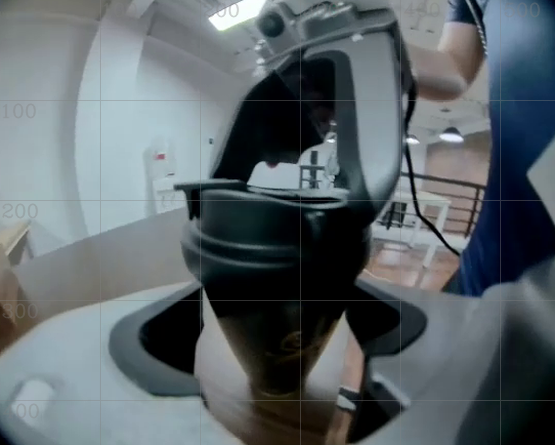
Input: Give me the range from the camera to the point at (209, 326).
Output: about 0.6 feet
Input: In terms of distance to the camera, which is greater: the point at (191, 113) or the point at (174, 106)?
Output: the point at (191, 113)
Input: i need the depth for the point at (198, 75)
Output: about 4.3 feet
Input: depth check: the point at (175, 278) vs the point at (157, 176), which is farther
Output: the point at (157, 176)
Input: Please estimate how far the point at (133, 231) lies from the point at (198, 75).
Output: about 7.1 feet
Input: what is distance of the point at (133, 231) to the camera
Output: about 1.4 feet
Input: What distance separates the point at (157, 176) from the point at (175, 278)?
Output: about 5.0 feet
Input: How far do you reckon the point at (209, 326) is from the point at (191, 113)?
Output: about 7.2 feet
